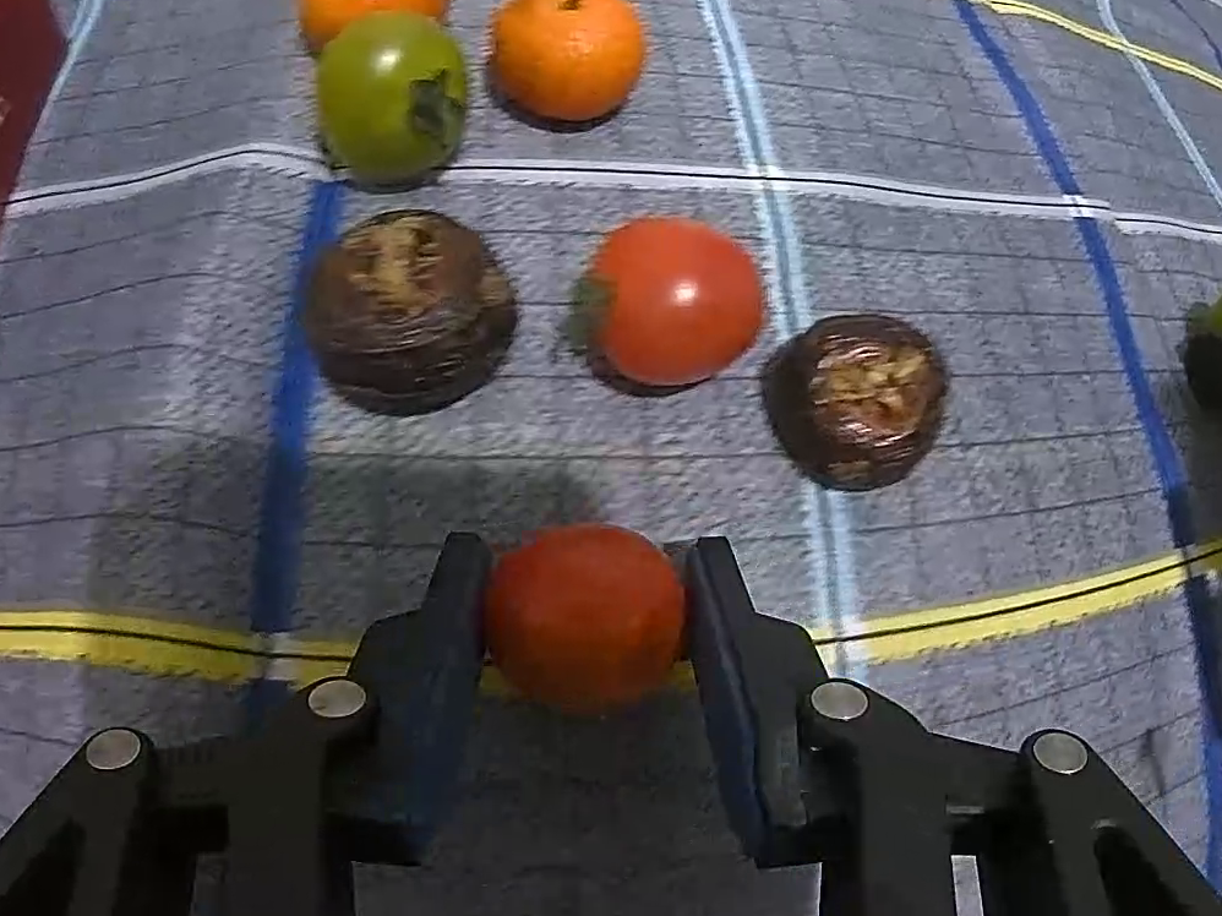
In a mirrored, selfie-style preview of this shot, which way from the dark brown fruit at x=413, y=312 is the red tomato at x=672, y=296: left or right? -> Left
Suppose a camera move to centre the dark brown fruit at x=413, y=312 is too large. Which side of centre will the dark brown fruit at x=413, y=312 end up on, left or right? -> Right
